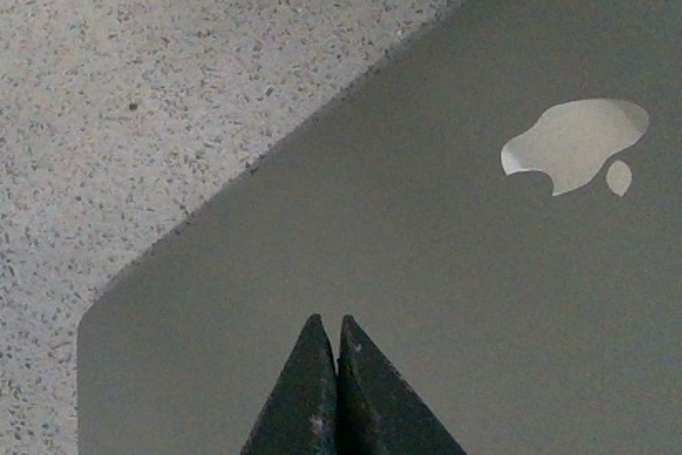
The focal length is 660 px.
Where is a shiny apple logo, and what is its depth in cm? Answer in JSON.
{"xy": [574, 145], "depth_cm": 22.5}
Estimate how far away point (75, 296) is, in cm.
26.1
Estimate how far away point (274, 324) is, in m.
0.235
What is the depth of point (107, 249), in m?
0.263
